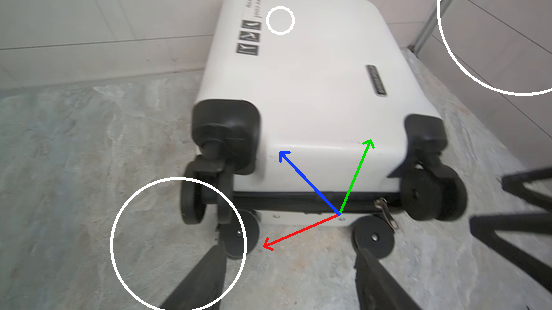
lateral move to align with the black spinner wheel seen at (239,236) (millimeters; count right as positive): -69
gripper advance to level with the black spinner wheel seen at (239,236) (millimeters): 154
